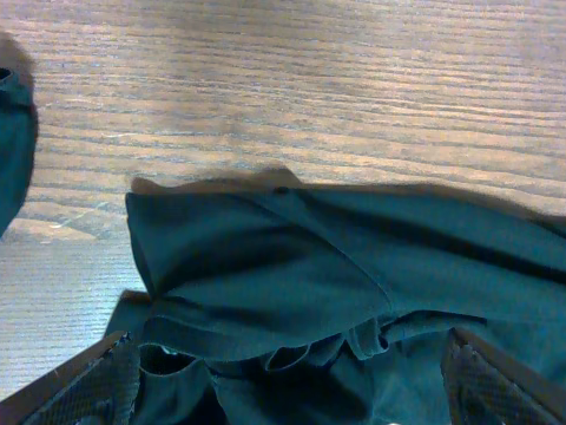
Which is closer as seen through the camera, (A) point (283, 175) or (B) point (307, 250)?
(B) point (307, 250)

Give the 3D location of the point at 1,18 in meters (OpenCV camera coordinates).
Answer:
(-0.178, -0.123, 0.240)

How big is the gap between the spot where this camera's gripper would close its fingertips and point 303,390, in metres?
0.170

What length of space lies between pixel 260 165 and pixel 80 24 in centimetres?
14.8

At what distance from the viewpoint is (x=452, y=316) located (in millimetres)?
274

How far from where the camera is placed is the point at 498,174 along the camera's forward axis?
11.93 inches

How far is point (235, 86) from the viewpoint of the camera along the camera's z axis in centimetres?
26.6

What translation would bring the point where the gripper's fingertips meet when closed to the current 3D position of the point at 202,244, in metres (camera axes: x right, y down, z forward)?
(-0.050, -0.013, 0.149)

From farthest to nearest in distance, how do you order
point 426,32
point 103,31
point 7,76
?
point 426,32, point 103,31, point 7,76

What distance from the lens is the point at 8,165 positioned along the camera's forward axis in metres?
0.233

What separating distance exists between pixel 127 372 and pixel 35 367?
0.721ft

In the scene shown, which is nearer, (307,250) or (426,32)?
(307,250)

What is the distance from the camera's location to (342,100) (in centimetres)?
27.9

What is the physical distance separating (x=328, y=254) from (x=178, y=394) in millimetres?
128

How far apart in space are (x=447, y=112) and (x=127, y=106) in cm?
23.3

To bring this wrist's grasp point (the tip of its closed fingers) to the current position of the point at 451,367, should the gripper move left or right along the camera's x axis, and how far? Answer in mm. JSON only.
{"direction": "right", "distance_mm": 36}

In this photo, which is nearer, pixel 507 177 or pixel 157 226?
pixel 157 226

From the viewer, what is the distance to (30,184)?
24.8cm

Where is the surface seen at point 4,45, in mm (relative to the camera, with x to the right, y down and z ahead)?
(-177, -106, 241)

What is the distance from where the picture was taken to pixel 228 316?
8.65 inches

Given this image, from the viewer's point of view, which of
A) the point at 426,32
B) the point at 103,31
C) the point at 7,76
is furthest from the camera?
the point at 426,32

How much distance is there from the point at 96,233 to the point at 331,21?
0.726 feet

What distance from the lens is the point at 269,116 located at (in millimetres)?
271

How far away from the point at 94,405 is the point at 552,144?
359 mm

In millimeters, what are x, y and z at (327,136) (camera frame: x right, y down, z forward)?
(32, -55, 279)

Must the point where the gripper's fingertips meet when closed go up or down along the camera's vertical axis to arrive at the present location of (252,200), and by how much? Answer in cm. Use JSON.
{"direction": "up", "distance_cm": 4.2}

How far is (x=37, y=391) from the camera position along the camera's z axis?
65 millimetres
